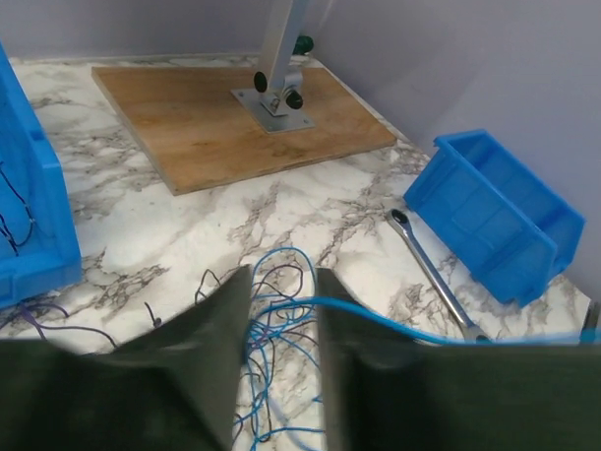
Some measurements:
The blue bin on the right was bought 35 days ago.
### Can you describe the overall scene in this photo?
A marble-patterned surface holds tangled blue and purple cables, blue plastic bins, a metal wrench and a wooden board with a metal post mounted on it. Two blurry dark gripper fingers are in the foreground, and plain greyish walls stand behind.

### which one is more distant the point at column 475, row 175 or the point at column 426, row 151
the point at column 426, row 151

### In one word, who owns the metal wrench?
Unknown

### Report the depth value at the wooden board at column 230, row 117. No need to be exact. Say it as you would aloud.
twenty-one inches

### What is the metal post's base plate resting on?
The wooden board

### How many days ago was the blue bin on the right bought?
35 days ago

